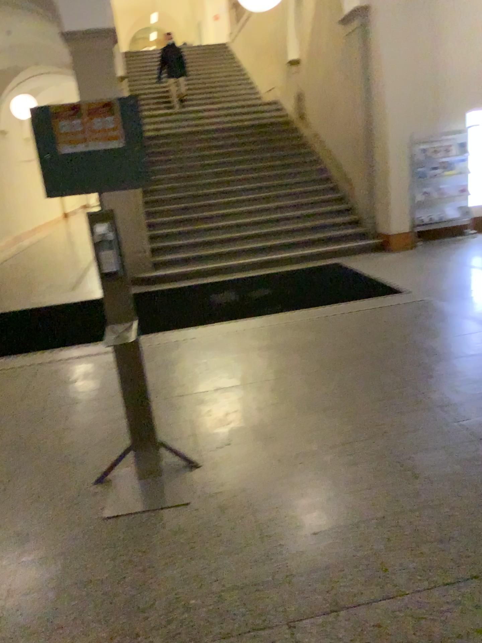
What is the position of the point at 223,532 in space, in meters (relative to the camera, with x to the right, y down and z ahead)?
(-0.07, 0.90, 2.20)

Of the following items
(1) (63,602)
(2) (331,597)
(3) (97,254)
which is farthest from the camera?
(3) (97,254)

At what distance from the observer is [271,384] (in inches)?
141

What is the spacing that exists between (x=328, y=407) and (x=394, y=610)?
1493 mm

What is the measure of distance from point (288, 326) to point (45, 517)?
9.10 feet

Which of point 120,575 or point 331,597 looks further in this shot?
point 120,575

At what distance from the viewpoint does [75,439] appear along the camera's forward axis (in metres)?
3.13

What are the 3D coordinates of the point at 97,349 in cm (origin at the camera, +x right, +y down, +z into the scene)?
(-125, 31, 469)

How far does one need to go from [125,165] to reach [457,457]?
2074mm

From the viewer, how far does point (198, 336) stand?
185 inches

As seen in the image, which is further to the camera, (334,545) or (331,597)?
(334,545)

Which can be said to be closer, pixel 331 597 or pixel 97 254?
pixel 331 597

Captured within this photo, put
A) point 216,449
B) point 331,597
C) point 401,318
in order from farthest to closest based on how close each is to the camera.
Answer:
point 401,318 → point 216,449 → point 331,597

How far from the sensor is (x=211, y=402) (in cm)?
341

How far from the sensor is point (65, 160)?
8.03 feet

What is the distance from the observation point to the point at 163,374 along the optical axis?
3938 mm

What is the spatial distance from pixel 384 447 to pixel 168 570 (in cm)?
123

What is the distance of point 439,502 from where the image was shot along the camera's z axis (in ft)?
7.29

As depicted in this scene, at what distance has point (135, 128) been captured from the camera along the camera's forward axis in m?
2.47

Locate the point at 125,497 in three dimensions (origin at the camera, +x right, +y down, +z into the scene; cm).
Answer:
(-54, 86, 250)

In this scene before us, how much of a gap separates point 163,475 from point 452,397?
1723 millimetres

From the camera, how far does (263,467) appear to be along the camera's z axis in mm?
2643

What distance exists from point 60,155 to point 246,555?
6.25 feet
